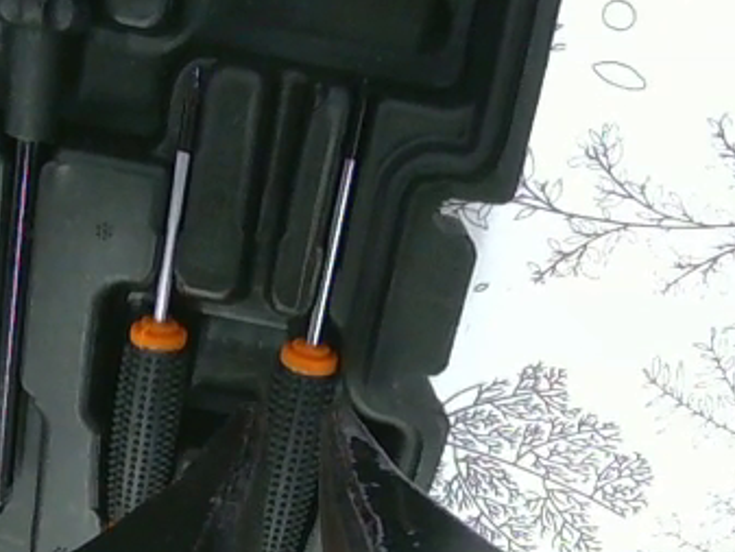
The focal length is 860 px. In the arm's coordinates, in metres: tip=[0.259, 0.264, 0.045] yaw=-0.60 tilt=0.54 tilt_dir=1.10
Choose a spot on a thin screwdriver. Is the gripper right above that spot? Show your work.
Thin screwdriver: pixel (299, 400)
Going straight down, the gripper lands at: (301, 372)
Error right in the picture ≈ 0.000 m
Error up in the picture ≈ -0.005 m
Picture right, in the arm's axes = (cos(yaw), sin(yaw)) = (cos(-0.60), sin(-0.60)) = (0.825, -0.565)
Picture up, in the arm's axes = (-sin(yaw), cos(yaw)) = (0.565, 0.825)
Move = error right · picture right + error up · picture up = 0.000 · (0.825, -0.565) + (-0.005) · (0.565, 0.825) = (-0.003, -0.004) m
Goal = tip + move = (0.259, 0.264) + (-0.003, -0.004) = (0.256, 0.260) m
Length of the move = √((-0.003)² + (-0.004)²) = 0.005 m
Lined up (within 0.02 m)? 0.005 < 0.02, so yes
